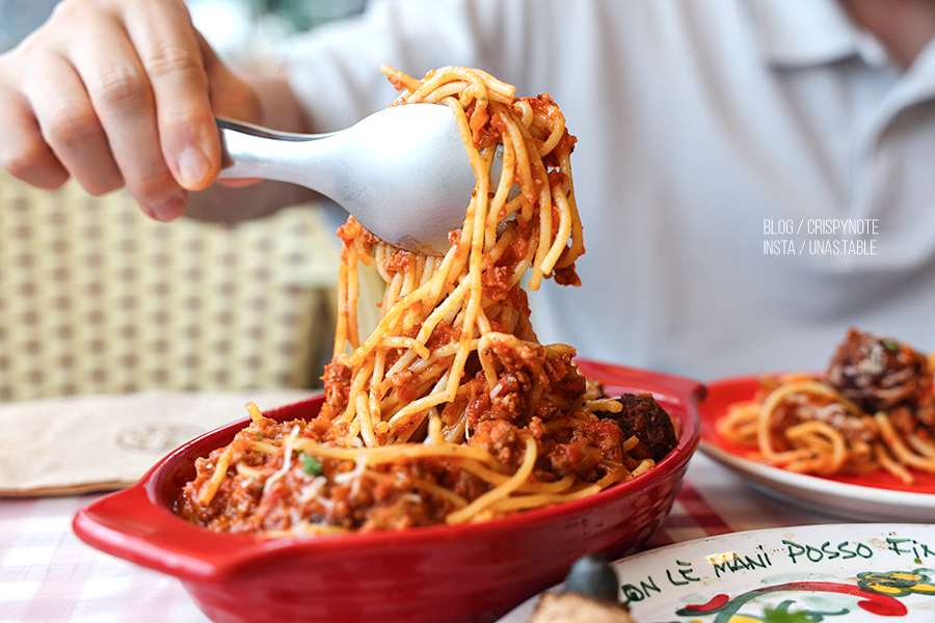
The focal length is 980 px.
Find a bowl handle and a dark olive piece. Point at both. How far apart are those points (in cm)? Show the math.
Bowl handle: at (157, 536), depth: about 35.6 cm
Dark olive piece: at (592, 579), depth: about 34.8 cm
Difference in the image plane: about 15.8 cm
Depth difference = 35.6 - 34.8 = 0.8 cm
Total distance = sqrt(difference in the image plane^2 + depth difference^2) = sqrt(15.8^2 + 0.8^2) = 15.8 cm
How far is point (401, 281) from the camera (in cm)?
49.5
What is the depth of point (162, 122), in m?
0.517
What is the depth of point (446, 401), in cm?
45.9
